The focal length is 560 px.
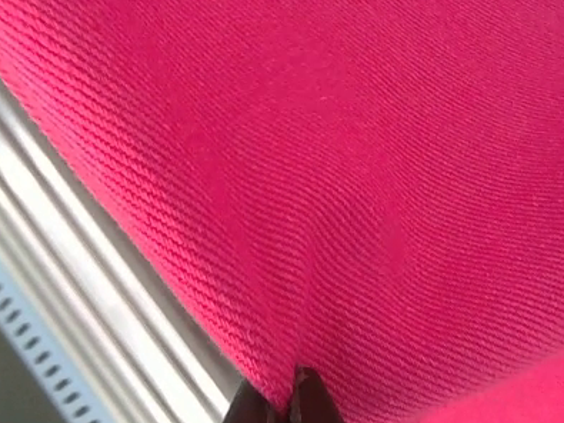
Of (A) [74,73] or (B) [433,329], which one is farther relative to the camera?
(B) [433,329]

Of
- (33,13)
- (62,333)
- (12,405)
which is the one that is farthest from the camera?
(12,405)

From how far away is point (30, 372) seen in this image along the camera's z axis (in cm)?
38.2

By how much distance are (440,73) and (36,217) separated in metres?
0.268

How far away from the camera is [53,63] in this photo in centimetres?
8.6

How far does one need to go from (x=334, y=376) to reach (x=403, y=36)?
0.095m

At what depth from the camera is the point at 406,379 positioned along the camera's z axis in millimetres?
114

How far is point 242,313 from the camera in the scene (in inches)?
3.64

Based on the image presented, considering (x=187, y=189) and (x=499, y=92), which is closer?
(x=187, y=189)

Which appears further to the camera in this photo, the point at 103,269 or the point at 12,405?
the point at 12,405

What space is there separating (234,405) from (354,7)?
113mm

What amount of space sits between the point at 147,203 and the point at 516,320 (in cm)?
8.8

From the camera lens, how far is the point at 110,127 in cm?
8.7

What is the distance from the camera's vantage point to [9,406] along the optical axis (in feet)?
1.327

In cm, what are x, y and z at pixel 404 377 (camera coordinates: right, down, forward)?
(2.5, 3.3, 11.4)

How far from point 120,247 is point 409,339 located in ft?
0.750

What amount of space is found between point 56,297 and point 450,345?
290 millimetres

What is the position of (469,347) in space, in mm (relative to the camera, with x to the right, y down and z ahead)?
(40, 29, 122)

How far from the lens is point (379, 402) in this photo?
0.368 feet

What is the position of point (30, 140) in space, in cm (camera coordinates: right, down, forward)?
(-14.6, -4.1, 32.1)

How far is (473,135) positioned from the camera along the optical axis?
0.151 m

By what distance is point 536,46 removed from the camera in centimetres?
16.9

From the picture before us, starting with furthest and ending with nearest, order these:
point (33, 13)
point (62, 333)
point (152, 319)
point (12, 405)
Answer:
point (12, 405), point (62, 333), point (152, 319), point (33, 13)
